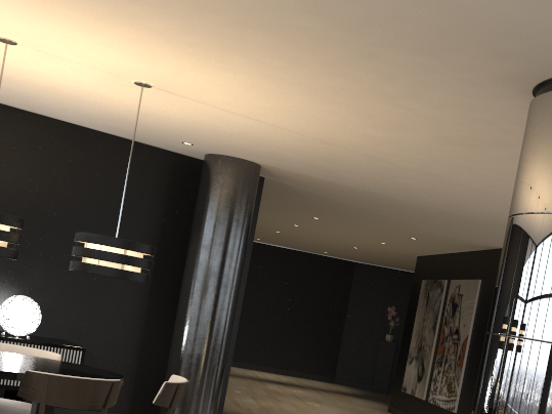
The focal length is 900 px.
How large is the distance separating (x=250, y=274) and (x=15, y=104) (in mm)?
11723

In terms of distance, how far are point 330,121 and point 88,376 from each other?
235 centimetres

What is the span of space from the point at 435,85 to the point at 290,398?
10.4 metres

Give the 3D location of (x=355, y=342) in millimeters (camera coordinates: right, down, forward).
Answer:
(1753, 2969, 19701)

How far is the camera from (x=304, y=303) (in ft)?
64.6

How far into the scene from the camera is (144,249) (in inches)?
240

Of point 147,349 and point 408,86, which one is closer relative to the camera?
point 408,86

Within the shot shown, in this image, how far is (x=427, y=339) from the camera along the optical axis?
13.9 m

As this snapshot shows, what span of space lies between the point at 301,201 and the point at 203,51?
5922mm

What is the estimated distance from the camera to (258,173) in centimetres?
888

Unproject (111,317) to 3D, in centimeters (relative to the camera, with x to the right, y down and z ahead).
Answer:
(-158, 106, 876)

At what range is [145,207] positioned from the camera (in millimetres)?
8960

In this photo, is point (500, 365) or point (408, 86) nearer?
point (500, 365)

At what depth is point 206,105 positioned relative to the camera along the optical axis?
6636 mm

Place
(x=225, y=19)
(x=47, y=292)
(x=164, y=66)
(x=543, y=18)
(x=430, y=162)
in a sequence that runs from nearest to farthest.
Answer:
(x=543, y=18) → (x=225, y=19) → (x=164, y=66) → (x=430, y=162) → (x=47, y=292)

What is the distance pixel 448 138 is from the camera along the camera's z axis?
6.14 m

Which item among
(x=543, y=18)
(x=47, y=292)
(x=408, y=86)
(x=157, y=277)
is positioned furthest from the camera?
(x=157, y=277)

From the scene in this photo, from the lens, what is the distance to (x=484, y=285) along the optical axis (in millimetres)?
12145

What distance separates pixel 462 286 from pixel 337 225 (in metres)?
2.00

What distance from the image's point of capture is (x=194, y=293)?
858 centimetres

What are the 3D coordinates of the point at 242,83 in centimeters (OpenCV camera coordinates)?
(-20, -74, 579)

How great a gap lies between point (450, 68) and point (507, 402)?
1670 millimetres

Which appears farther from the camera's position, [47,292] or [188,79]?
[47,292]
